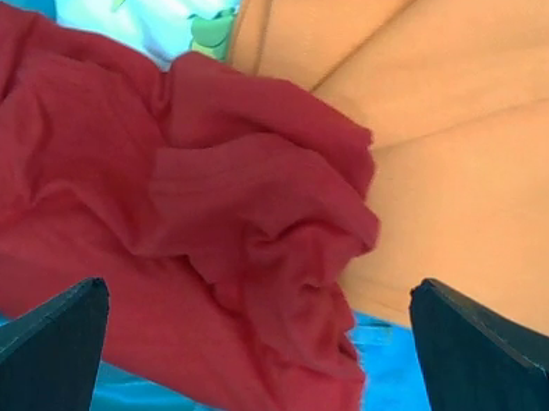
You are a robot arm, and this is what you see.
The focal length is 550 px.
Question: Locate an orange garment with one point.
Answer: 482,105

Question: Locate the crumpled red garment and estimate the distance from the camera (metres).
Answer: 162,244, 0.269 meters

